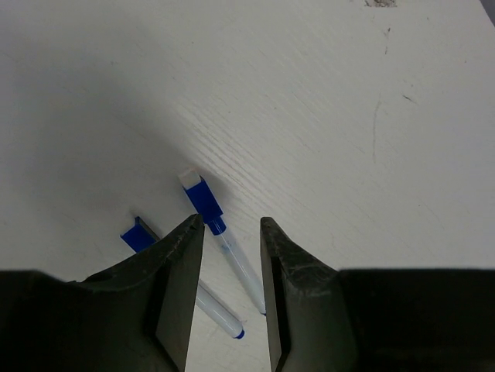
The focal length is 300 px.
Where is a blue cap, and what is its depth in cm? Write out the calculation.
Location: (199, 194)
Edge pixels: (194, 185), (222, 232)
Size in the image = sqrt((222 - 194)^2 + (232 - 185)^2) = 55 px
Real size ≈ 3.2 cm
Distance from the camera = focal length * real size / size in the image = 300 * 3.2 / 55 = 17.5 cm
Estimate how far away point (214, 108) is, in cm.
16.4
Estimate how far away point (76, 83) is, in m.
0.142
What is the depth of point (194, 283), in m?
0.135
